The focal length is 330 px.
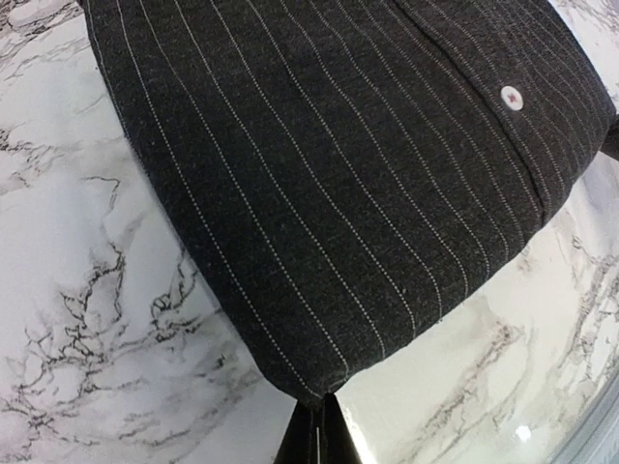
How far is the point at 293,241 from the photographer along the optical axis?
0.362ft

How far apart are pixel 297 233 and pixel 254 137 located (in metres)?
0.04

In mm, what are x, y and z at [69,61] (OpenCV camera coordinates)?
(-107, -77, 99)

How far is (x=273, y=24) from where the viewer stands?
4.74 inches

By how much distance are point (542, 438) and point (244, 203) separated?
22.4cm

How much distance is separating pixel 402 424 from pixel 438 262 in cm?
7.3

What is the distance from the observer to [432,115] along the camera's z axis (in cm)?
13.1

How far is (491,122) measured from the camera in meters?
0.14

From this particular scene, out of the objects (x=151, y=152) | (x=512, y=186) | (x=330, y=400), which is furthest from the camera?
(x=512, y=186)

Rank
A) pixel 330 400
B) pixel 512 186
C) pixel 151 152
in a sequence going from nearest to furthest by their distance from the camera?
pixel 330 400 < pixel 151 152 < pixel 512 186

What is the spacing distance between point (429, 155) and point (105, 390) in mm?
158

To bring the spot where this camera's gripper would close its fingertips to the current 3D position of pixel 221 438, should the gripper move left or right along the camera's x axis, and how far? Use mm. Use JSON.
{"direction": "left", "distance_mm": 37}

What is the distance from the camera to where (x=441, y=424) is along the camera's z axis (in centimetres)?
12.8

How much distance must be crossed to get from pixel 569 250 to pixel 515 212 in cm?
7.5

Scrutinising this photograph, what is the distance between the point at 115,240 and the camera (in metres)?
0.10

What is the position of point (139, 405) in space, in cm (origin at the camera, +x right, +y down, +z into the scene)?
(-6.5, 6.2, 9.8)

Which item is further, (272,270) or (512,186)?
(512,186)

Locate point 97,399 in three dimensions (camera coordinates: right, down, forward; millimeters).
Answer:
(-82, 61, 93)

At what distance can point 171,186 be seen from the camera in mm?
106

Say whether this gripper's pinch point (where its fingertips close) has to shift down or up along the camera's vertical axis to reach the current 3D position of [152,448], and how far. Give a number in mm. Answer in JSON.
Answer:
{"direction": "down", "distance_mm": 27}

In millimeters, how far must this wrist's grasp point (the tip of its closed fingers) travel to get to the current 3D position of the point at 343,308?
35

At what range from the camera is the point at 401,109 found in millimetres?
128

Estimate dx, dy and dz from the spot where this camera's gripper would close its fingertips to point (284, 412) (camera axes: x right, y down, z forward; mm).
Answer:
(-13, 13, 19)

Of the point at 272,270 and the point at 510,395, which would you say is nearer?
the point at 272,270

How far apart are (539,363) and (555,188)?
0.324 ft

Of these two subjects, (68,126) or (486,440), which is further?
(486,440)

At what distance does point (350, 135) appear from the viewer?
121 mm
